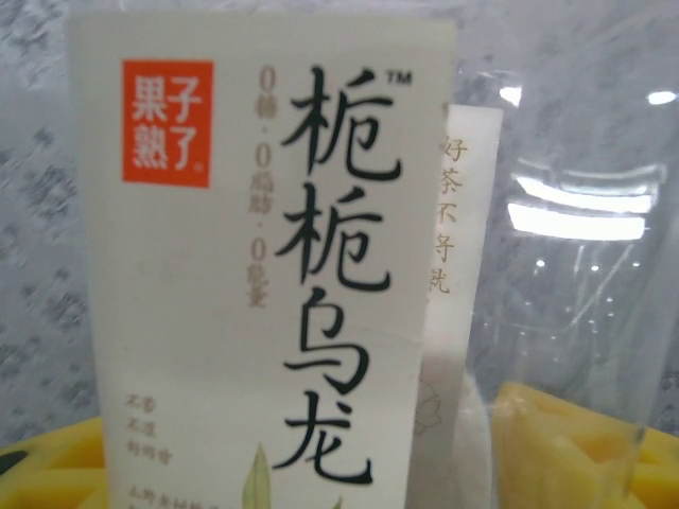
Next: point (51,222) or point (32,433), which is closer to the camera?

point (51,222)

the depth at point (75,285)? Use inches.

15.1 inches

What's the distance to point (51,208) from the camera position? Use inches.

13.2 inches

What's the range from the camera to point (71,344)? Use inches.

16.6 inches

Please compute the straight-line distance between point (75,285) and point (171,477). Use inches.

15.8 inches

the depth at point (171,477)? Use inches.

2.1 inches

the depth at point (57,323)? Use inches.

15.8 inches

